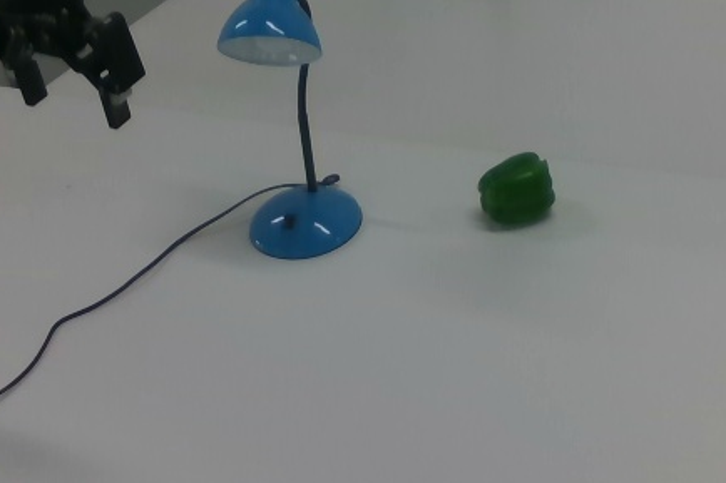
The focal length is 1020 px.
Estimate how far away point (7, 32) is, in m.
0.865
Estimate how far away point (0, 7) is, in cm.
77.5
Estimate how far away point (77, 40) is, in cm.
80.1
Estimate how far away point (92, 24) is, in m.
0.788
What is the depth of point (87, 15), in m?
0.801
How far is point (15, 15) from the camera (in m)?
0.774
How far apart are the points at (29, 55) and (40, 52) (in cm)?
4.6
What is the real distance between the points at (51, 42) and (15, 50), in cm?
5.1
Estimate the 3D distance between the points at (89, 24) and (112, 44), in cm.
2.4
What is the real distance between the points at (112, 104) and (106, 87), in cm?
2.2
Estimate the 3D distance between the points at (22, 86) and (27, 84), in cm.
0.5
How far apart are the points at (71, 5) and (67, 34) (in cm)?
2.6
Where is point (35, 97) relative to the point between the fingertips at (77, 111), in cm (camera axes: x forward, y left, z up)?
1.2, 4.0, 1.3
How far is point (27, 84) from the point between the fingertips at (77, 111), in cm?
4.9
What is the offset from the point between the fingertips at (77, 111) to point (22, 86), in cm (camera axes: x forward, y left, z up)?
-0.4, 4.6, 2.1
